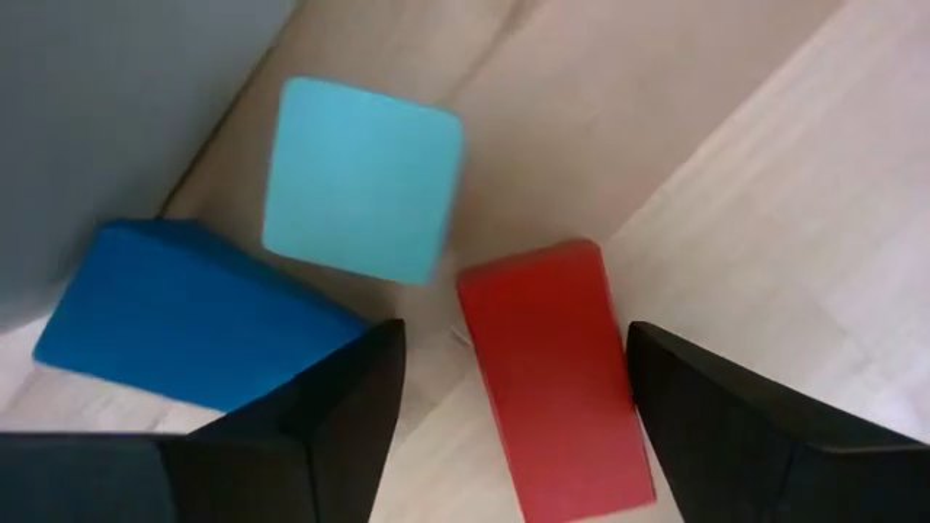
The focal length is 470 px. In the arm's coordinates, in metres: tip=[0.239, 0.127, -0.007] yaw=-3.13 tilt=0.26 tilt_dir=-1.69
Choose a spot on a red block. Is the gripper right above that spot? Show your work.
Red block: pixel (552, 375)
Spot straight below the gripper: (512, 347)
Offset right in the image ≈ 0.008 m
Offset up in the image ≈ -0.004 m
Image right, in the arm's axes = (cos(yaw), sin(yaw)) = (cos(-3.13), sin(-3.13)) = (-1.000, -0.012)
Image up, in the arm's axes = (-sin(yaw), cos(yaw)) = (0.012, -1.000)
Move = offset right * image right + offset up * image up = 0.008 * (-1.000, -0.012) + (-0.004) * (0.012, -1.000) = (-0.008, 0.004) m
Target = tip + move = (0.239, 0.127) + (-0.008, 0.004) = (0.231, 0.131) m
Length of the move = sqrt((-0.008)^2 + 0.004^2) = 0.009 m
Lined up (within 0.02 m)? 0.009 < 0.02, so yes
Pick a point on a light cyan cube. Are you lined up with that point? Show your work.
Light cyan cube: pixel (364, 176)
Spot straight below the gripper: (512, 347)
Offset right in the image ≈ -0.028 m
Offset up in the image ≈ 0.036 m
Image right, in the arm's axes = (cos(yaw), sin(yaw)) = (cos(-3.13), sin(-3.13)) = (-1.000, -0.012)
Image up, in the arm's axes = (-sin(yaw), cos(yaw)) = (0.012, -1.000)
Move = offset right * image right + offset up * image up = -0.028 * (-1.000, -0.012) + 0.036 * (0.012, -1.000) = (0.028, -0.036) m
Target = tip + move = (0.239, 0.127) + (0.028, -0.036) = (0.267, 0.091) m
Length of the move = sqrt(0.028^2 + (-0.036)^2) = 0.046 m
Lined up (within 0.02 m)? 0.046 >= 0.02, so no
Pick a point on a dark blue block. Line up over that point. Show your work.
Dark blue block: pixel (182, 315)
Spot straight below the gripper: (512, 347)
Offset right in the image ≈ -0.068 m
Offset up in the image ≈ 0.011 m
Image right, in the arm's axes = (cos(yaw), sin(yaw)) = (cos(-3.13), sin(-3.13)) = (-1.000, -0.012)
Image up, in the arm's axes = (-sin(yaw), cos(yaw)) = (0.012, -1.000)
Move = offset right * image right + offset up * image up = -0.068 * (-1.000, -0.012) + 0.011 * (0.012, -1.000) = (0.068, -0.010) m
Target = tip + move = (0.239, 0.127) + (0.068, -0.010) = (0.307, 0.117) m
Length of the move = sqrt(0.068^2 + (-0.010)^2) = 0.069 m
Lined up to begin with (within 0.02 m)? 0.069 >= 0.02, so no
